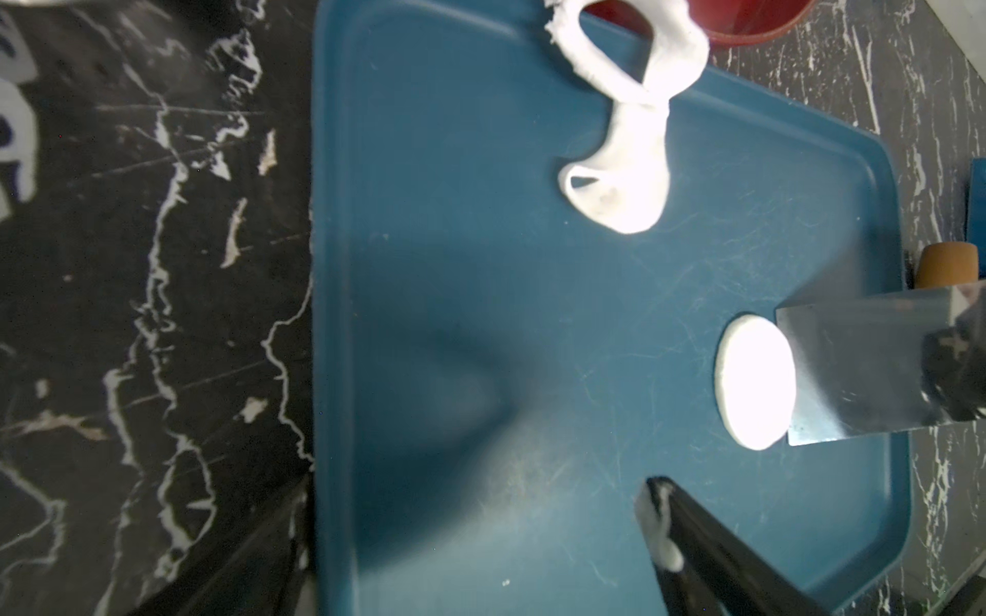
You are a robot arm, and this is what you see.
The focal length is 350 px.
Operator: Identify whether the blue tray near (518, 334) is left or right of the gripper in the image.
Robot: Right.
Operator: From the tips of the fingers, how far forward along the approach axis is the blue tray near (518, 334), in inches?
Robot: ~1.8 inches.
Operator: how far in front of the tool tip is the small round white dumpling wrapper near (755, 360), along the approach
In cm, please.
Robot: ~8.6 centimetres.
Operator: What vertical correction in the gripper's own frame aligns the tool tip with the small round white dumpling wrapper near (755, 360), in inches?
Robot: Down by 0.8 inches.
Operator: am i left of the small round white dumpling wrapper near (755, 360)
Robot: Yes.
